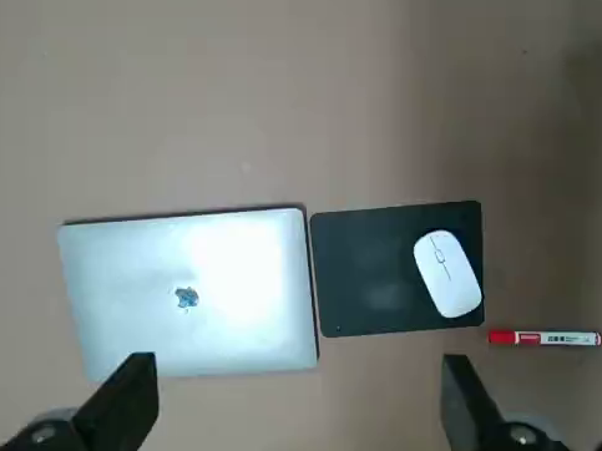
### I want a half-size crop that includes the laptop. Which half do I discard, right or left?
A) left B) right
B

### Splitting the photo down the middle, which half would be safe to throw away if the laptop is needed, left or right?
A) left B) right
B

